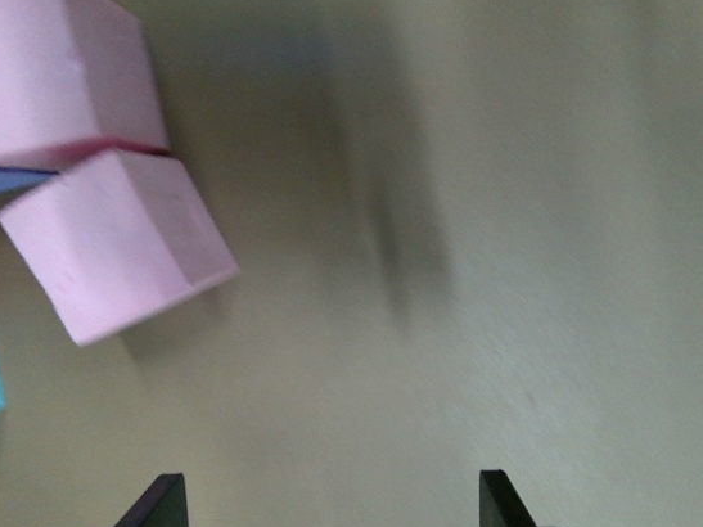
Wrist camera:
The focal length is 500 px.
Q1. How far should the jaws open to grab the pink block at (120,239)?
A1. about 3.1 inches

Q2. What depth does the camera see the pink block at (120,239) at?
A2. about 7.7 inches

